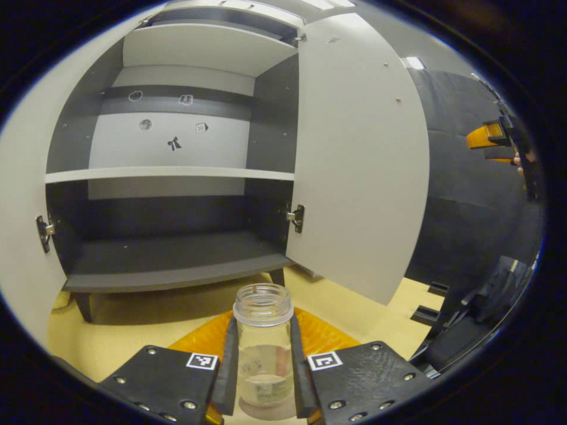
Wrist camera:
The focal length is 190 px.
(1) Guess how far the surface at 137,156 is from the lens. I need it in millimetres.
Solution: Roughly 405 millimetres.
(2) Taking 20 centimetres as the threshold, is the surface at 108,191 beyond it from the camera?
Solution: Yes.
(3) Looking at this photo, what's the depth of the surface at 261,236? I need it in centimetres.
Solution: Roughly 53.1 centimetres.
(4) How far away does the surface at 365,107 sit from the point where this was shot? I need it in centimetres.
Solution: Roughly 25.6 centimetres.
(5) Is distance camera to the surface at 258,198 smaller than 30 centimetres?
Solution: No.
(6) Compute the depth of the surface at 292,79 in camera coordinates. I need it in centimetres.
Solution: Roughly 38.7 centimetres.
